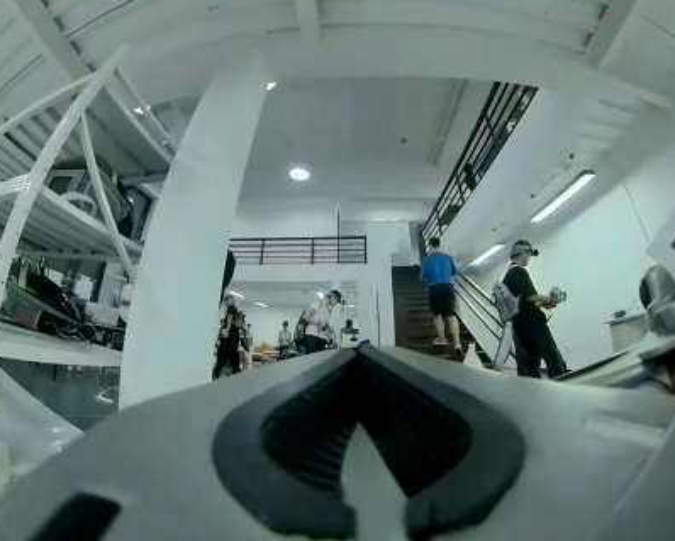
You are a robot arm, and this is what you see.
the spot at pixel [231, 11] depth from viewpoint (meters):
1.03
the spot at pixel [251, 182] depth from viewpoint (meters):
6.79
the spot at pixel [482, 29] depth from viewpoint (meters):
1.06
the spot at pixel [256, 282] depth from viewpoint (meters):
6.12
the spot at pixel [468, 102] depth from viewpoint (meters):
4.12
